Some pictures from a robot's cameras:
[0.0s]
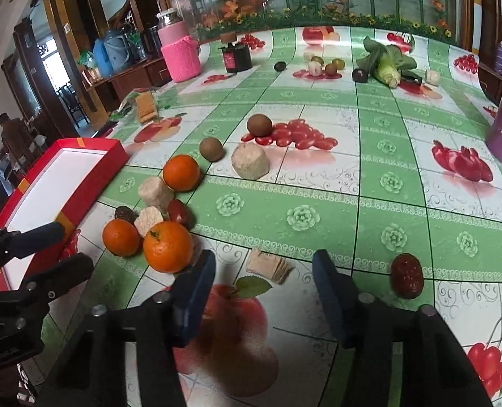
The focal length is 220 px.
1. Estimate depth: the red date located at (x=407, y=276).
94 mm
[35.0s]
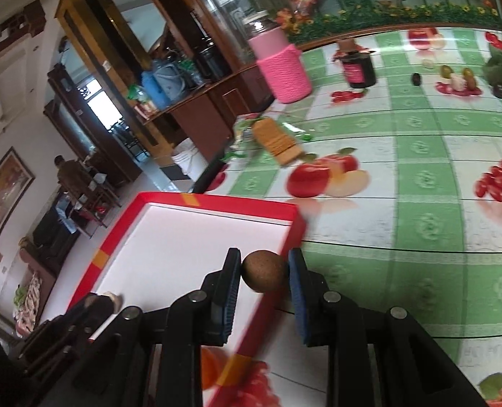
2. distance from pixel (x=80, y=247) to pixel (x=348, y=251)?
3963 mm
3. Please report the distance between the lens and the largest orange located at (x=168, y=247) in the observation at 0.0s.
126 mm
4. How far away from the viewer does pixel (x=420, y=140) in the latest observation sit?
178 mm
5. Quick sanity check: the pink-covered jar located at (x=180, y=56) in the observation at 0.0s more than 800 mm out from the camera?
no
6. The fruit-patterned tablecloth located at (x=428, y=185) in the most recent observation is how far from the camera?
143 mm
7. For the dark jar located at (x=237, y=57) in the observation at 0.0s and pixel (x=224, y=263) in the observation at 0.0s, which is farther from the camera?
the dark jar located at (x=237, y=57) in the observation at 0.0s
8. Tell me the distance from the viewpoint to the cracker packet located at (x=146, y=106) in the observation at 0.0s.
342 mm
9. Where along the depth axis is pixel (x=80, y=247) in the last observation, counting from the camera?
2801 mm
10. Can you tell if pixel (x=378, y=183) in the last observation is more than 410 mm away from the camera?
no
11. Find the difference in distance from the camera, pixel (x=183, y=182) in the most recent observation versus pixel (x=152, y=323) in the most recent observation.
2154 mm
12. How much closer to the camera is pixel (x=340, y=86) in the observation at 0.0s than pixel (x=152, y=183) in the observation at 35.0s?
2448 mm
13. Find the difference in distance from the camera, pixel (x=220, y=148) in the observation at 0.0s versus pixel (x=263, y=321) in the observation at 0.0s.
91 mm
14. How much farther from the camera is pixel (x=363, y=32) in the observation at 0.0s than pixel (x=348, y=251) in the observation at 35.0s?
194 mm
